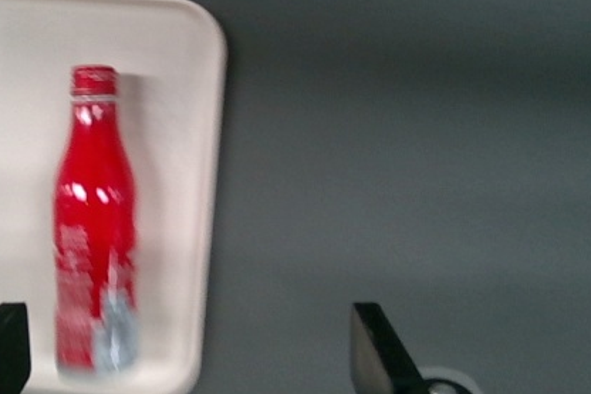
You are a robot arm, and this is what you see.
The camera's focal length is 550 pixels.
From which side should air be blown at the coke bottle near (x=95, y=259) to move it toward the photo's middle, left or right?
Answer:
left
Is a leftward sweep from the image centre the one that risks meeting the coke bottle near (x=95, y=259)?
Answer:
yes
